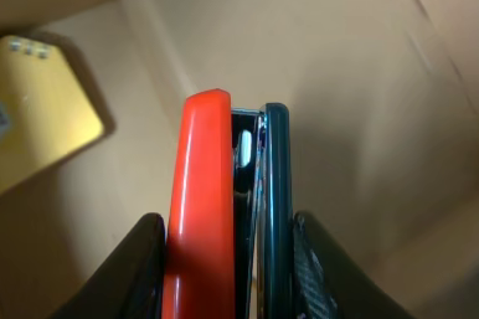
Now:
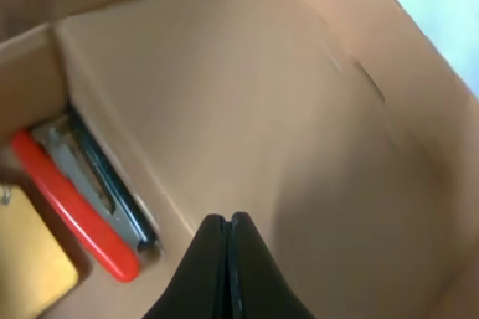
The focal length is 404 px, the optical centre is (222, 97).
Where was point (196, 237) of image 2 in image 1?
on the gripper
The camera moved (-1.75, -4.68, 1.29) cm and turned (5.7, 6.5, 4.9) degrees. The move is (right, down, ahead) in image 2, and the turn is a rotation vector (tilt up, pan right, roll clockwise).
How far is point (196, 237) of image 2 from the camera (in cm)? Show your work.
In image 1: it moves with the camera, so can't triangulate
Estimated depth ≈ 8.0 cm
